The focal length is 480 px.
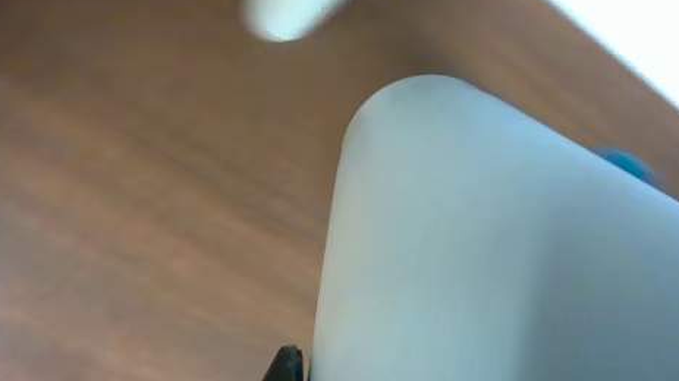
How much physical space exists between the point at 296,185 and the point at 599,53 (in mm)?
433

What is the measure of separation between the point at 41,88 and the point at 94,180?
92 millimetres

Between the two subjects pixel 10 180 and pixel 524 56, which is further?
pixel 524 56

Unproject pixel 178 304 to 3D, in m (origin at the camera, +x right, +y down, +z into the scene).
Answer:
(-0.151, 0.106, 0.433)

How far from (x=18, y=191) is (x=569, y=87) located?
2.008 feet

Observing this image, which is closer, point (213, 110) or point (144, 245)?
point (144, 245)

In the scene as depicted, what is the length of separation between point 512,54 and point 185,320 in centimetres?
47.0

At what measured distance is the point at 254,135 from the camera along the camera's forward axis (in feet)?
1.533

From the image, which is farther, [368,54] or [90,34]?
[368,54]

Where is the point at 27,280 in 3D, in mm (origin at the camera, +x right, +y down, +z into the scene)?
(-270, 78, 393)

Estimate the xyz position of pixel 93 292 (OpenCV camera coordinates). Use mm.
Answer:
(-220, 91, 410)

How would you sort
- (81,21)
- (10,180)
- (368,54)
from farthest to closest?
(368,54), (81,21), (10,180)

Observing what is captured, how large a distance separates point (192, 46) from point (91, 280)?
9.33 inches

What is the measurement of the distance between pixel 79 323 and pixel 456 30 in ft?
1.620

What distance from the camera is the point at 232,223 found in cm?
45.5

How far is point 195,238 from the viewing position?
0.443m

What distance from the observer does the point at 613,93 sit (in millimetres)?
627

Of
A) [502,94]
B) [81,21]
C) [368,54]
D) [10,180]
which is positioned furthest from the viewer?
[502,94]

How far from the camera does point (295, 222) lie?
1.562ft

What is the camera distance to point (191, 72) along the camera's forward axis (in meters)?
0.451

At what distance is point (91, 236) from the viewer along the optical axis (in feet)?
1.352

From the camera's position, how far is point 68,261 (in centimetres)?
40.4

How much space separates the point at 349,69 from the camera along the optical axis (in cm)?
50.6
